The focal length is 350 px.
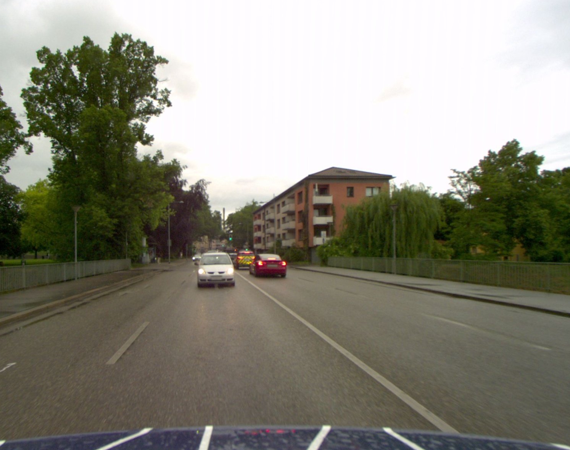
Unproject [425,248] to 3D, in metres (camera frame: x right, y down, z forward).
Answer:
(12.73, 2.41, 36.76)

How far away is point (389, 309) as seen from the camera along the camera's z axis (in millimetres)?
10297

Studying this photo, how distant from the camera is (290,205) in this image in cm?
5544

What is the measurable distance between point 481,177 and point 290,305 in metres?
33.8

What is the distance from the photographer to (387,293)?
47.0 ft

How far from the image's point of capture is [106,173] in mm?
27699

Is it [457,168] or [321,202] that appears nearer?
[457,168]

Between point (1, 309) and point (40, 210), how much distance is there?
38272mm

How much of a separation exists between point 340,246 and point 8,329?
105 ft

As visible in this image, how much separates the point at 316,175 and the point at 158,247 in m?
25.4

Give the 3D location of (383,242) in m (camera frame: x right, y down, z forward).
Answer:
(8.74, 1.77, 35.74)

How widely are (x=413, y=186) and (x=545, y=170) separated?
17.5 metres

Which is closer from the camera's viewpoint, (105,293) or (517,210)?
(105,293)

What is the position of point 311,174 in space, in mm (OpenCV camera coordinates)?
(2923, -6740, 49482)

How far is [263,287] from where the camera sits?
15071 mm

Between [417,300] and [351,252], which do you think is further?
[351,252]

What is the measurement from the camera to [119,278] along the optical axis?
1963cm

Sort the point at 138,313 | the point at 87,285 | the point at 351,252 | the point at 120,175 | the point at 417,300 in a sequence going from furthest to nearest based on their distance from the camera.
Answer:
the point at 351,252 > the point at 120,175 > the point at 87,285 > the point at 417,300 > the point at 138,313

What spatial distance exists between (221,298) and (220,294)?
4.06 ft

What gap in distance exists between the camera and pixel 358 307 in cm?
1047

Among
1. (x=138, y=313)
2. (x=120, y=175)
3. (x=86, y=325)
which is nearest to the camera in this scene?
(x=86, y=325)

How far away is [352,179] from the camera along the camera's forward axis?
51013 mm

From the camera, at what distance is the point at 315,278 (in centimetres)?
2144
